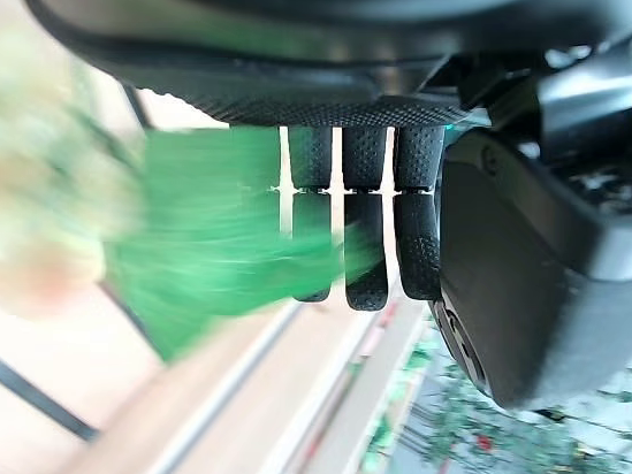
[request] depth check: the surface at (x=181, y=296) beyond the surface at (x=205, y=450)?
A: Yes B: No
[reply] B
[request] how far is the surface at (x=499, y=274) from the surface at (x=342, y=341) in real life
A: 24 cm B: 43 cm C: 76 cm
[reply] A
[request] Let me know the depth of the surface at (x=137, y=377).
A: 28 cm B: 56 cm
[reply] A
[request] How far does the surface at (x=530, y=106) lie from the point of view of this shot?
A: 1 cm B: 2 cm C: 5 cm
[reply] C
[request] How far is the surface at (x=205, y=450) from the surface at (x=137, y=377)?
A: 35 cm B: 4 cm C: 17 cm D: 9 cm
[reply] D
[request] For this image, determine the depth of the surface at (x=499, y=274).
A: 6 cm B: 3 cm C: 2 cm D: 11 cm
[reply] A
